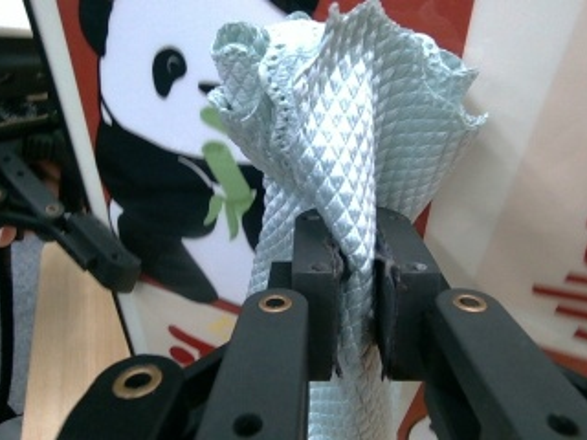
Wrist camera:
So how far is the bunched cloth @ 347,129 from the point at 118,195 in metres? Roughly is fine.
Best guess: 0.13 m.

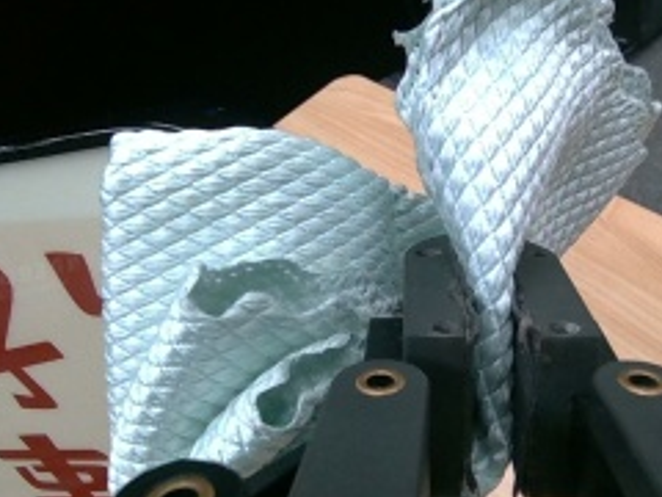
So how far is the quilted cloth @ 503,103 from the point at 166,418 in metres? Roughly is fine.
Best guess: 0.07 m.

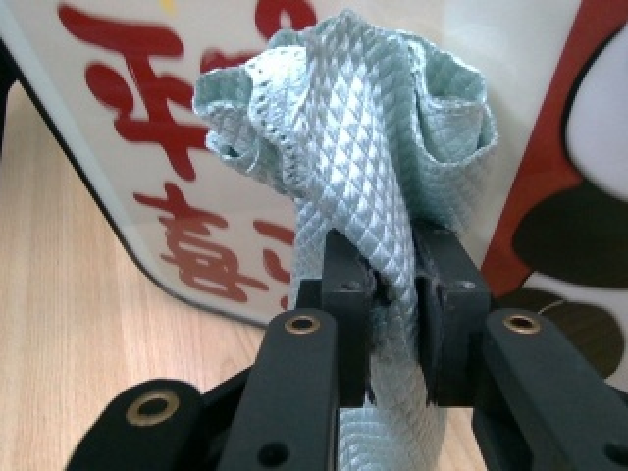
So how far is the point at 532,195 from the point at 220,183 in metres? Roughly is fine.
Best guess: 0.09 m.

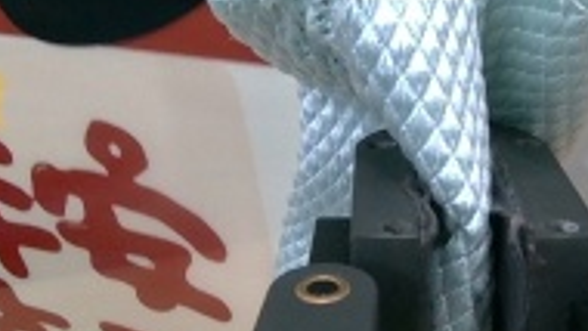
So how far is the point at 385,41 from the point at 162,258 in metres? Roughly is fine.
Best guess: 0.10 m.

